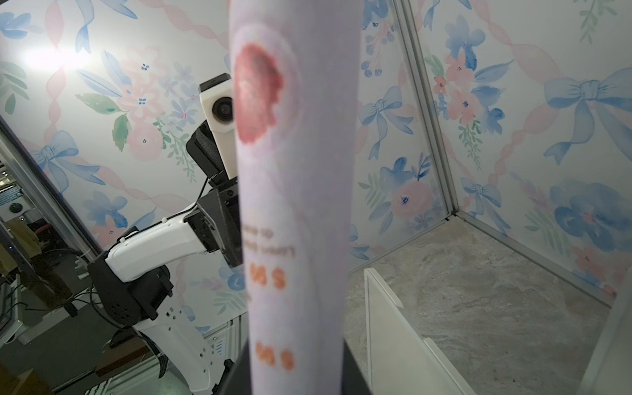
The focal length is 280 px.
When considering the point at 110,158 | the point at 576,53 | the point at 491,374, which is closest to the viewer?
the point at 576,53

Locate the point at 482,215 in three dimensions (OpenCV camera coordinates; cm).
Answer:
(48.1, 4.6, 85.3)

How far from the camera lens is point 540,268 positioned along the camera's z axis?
67.5 cm

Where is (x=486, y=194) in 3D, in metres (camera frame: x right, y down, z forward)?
(0.461, -0.011, 0.795)

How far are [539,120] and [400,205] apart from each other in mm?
457

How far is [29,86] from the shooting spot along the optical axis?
0.62 m

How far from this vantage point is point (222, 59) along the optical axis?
27.09 inches

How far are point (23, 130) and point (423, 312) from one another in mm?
1042

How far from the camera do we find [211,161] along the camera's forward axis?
1.093 ft

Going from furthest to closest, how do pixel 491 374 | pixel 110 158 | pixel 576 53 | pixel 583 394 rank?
pixel 110 158 → pixel 491 374 → pixel 576 53 → pixel 583 394

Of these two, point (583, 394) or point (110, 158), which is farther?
point (110, 158)

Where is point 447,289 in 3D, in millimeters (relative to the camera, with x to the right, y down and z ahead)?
(319, 207, 724)

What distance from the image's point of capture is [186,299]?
2.875ft

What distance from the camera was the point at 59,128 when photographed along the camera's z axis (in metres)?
0.66

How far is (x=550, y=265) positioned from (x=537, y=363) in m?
0.23

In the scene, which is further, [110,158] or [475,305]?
[110,158]

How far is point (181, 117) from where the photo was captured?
710 millimetres

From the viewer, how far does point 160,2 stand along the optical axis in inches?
24.42

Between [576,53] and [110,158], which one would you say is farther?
[110,158]

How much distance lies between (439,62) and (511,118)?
22.5 centimetres

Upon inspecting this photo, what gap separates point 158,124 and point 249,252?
0.78 meters

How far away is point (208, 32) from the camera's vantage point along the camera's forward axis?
66.2 cm

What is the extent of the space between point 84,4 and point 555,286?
1.17 meters
